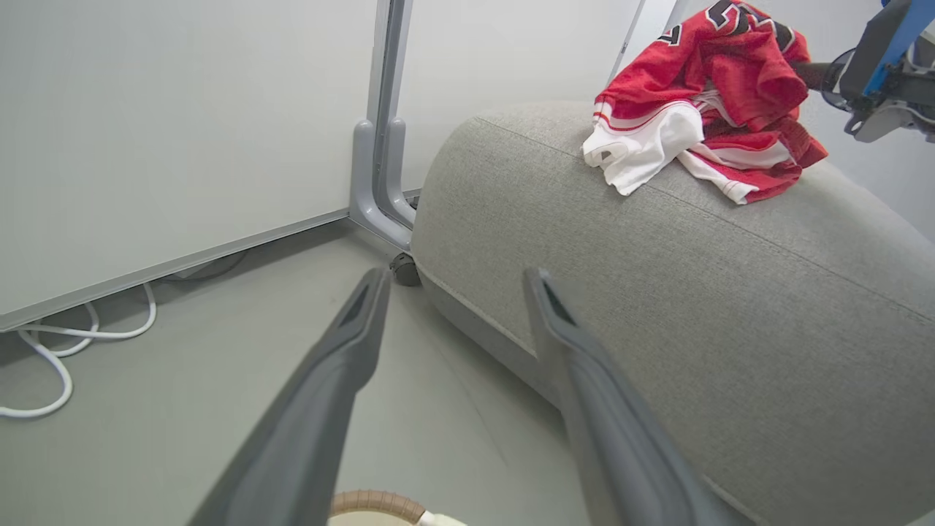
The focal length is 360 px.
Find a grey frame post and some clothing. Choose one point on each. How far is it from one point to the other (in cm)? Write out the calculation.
Grey frame post: pixel (380, 182), depth ≈ 71.8 cm
Clothing: pixel (716, 94), depth ≈ 32.5 cm
Gap across the image ≈ 40.6 cm
Depth gap = 71.8 − 32.5 = 39.3 cm
Straight-line distance = √(gap across the image² + depth gap²) = √(40.6² + 39.3²) = 56.5 cm
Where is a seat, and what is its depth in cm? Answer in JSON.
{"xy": [730, 306], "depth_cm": 27.8}
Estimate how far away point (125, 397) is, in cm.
38.5
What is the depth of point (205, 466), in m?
0.35
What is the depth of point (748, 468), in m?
0.30
